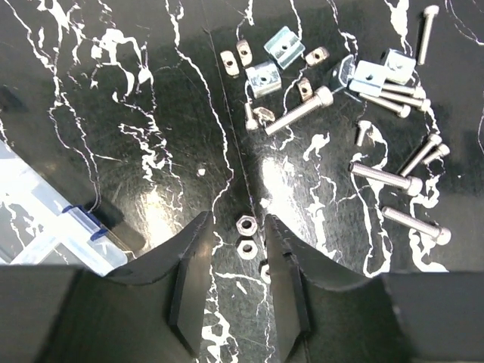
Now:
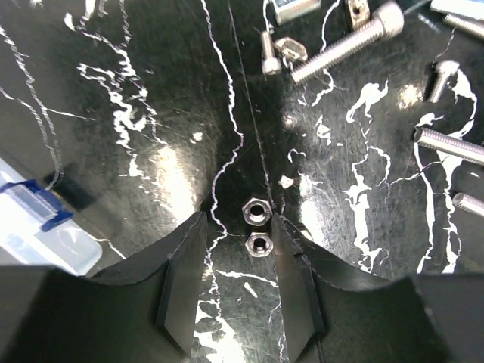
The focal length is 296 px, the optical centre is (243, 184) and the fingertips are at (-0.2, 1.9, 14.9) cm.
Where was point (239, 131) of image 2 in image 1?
[230, 168]
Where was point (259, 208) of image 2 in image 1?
[248, 223]
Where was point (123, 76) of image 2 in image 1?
[150, 132]
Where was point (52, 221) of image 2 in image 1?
[98, 233]
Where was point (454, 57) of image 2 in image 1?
[369, 118]
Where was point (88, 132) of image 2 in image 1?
[122, 170]
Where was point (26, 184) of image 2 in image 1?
[78, 207]
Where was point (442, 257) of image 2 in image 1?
[380, 255]
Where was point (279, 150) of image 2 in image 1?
[259, 180]
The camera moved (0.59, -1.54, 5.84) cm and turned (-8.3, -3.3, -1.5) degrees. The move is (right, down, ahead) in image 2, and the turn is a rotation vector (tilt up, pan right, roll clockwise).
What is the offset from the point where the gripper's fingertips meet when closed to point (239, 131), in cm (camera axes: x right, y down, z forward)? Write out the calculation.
In image 1: (230, 168)
Lens distortion: small
With the camera's turn undone = (230, 168) rotated by (8.3, 3.3, 1.5) degrees = (248, 124)
Disparity in x = 248 - 239 = 9 px, too small to triangulate
Depth ≈ 14.2 cm
Right of the camera = (x - centre x) * depth / focal length = (239 - 243) * 14.2 / 296 = -0.2 cm
Down from the camera = (y - centre y) * depth / focal length = (131 - 184) * 14.2 / 296 = -2.5 cm
Offset = (right, down, depth) - fingertips = (-0.2, -2.5, 14.2) - (-0.2, 1.9, 14.9) = (0.0, -4.4, -0.7) cm
Would closing now pinch that exact spot? no
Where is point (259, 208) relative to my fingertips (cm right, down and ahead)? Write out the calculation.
In image 1: (248, 223)
Lens distortion: small
With the camera's turn undone = (248, 223) rotated by (8.3, 3.3, 1.5) degrees = (265, 180)
Disparity in y = 180 - 208 = -28 px
Pixels from centre = 180 - 184 = -4 px
Depth = (focal length * move down - pixels from centre * move ahead) / disparity = (296 * (-1.54) - (-4) * 5.84) / (-28) = (-455.84 - (-23.36)) / (-28) = -432.48 / (-28) = 15.4 cm
Right of the camera = (x - centre x) * depth / focal length = (259 - 243) * 15.4 / 296 = 0.8 cm
Down from the camera = (y - centre y) * depth / focal length = (208 - 184) * 15.4 / 296 = 1.2 cm
Offset = (right, down, depth) - fingertips = (0.8, 1.2, 15.4) - (-0.2, 1.9, 14.9) = (1.0, -0.7, 0.5) cm
Would closing now pinch that exact spot? maybe
